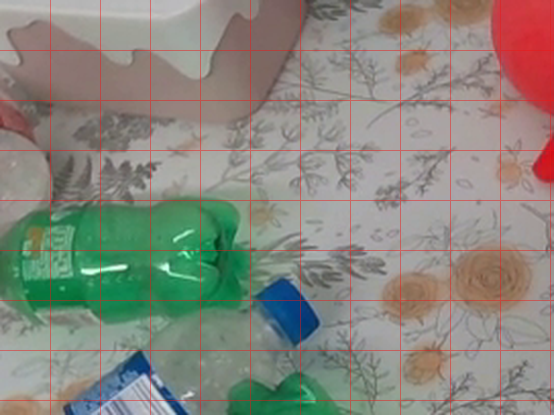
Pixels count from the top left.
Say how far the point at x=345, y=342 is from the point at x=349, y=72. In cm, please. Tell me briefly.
Around 18.6 cm, point to point.
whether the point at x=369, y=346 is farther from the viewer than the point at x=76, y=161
No
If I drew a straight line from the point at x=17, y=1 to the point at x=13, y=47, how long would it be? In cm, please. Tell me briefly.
About 3.5 cm, straight-line.
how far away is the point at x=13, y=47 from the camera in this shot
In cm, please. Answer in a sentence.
Its depth is about 51.7 cm.
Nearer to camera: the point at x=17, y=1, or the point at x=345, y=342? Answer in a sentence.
The closer one is the point at x=345, y=342.
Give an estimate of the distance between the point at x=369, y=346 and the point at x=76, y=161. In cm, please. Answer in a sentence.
It's about 24.2 cm.
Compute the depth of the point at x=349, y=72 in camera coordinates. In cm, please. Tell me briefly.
About 50.2 cm.
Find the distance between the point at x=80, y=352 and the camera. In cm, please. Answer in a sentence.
I'd say 44.0 cm.
